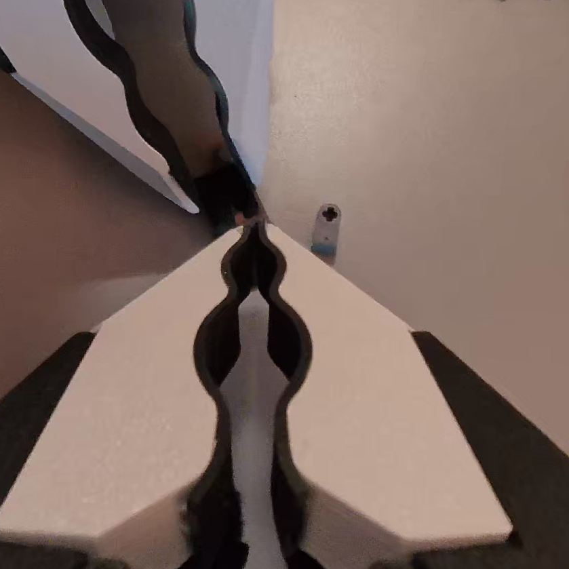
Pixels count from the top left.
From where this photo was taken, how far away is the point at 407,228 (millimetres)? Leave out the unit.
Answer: 182
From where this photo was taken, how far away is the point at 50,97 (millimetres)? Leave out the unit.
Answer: 134
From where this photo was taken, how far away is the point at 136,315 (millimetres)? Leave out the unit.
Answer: 97
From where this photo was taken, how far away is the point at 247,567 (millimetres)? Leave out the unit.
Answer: 159
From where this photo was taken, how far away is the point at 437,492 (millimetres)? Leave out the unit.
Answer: 70
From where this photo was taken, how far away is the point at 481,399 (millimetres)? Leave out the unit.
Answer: 84
